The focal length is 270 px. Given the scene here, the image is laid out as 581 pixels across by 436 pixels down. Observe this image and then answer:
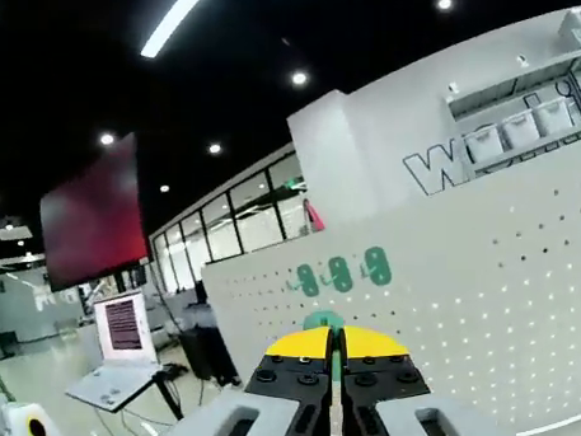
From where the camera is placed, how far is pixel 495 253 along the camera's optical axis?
0.205m

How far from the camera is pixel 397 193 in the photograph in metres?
2.590

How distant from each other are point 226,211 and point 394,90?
3654 mm

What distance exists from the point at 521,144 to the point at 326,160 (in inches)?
75.80

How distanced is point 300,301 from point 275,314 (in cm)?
6.2

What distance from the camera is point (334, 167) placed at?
2.732 m

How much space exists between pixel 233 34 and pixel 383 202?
230.6 centimetres

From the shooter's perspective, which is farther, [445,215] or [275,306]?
[275,306]

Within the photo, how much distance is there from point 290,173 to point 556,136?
3.416 metres

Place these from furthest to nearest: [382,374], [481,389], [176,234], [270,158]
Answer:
[176,234] > [270,158] > [481,389] > [382,374]

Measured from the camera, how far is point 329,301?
33.3 centimetres

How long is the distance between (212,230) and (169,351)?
8.465 ft

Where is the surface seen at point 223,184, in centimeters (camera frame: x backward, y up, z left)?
(-502.2, 61.2, 130.0)

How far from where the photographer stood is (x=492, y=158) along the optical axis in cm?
155.2

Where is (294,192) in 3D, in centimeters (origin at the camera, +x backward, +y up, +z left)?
(-397.2, 37.4, -5.4)

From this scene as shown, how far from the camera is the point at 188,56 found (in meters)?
2.221

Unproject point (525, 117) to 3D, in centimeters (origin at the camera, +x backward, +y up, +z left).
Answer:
(-130.1, 73.4, -169.0)

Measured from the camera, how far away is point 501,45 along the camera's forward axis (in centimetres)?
165.1

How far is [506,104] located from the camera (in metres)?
1.746

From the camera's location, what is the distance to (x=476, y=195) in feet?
0.697

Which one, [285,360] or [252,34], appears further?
[252,34]

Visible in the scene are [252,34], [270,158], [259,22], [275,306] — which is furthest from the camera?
[270,158]

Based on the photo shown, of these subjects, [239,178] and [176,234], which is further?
[176,234]
